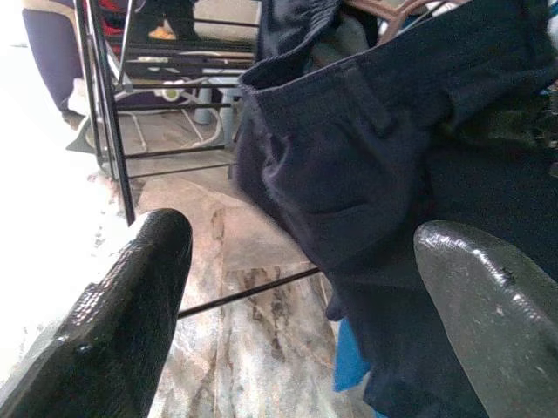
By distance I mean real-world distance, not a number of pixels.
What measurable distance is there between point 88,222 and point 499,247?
1132mm

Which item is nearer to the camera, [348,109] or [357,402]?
[348,109]

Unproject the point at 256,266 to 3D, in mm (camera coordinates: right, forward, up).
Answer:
(-65, 1012, -168)

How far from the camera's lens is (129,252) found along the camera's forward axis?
0.231ft

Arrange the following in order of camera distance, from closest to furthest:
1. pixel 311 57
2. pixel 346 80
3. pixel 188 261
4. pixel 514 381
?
pixel 514 381
pixel 188 261
pixel 346 80
pixel 311 57

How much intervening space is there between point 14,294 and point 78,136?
24.20 inches

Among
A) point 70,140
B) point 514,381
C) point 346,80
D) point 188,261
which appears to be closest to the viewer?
point 514,381

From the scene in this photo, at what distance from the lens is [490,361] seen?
0.07 m

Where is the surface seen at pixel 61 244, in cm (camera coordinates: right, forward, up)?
(-59.5, 95.2, -9.7)

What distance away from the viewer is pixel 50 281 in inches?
33.91

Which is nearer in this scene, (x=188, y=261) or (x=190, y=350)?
(x=188, y=261)

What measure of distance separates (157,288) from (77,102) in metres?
1.39

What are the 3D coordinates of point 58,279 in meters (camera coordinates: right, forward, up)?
(-0.552, 0.872, -0.176)

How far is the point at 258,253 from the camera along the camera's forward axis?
1.05 m

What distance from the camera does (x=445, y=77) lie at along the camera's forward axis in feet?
0.62

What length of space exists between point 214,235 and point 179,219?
3.290ft

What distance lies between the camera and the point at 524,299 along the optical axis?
6.2 centimetres

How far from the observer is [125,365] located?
60 mm

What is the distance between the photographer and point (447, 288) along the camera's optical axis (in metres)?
0.08

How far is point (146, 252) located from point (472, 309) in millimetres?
70

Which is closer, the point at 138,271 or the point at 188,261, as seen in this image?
the point at 138,271

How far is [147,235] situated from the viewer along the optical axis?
0.257 feet

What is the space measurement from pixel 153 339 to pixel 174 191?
3.878 feet
